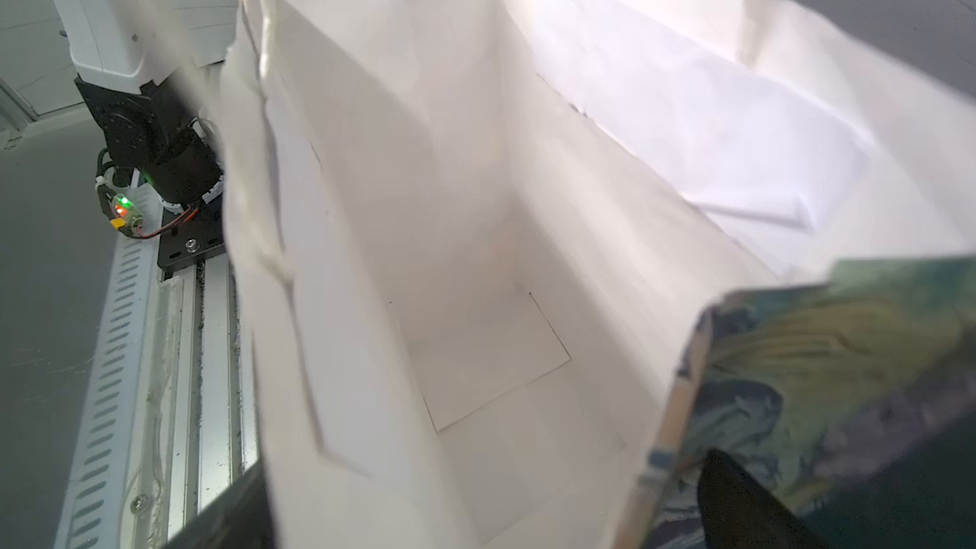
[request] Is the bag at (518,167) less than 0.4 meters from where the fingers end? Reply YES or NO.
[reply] YES.
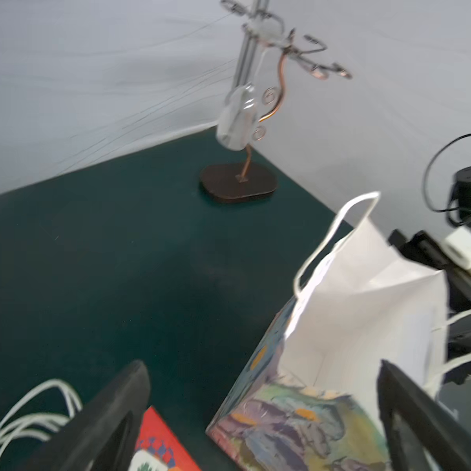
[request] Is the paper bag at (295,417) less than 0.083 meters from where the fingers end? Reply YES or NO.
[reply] NO.
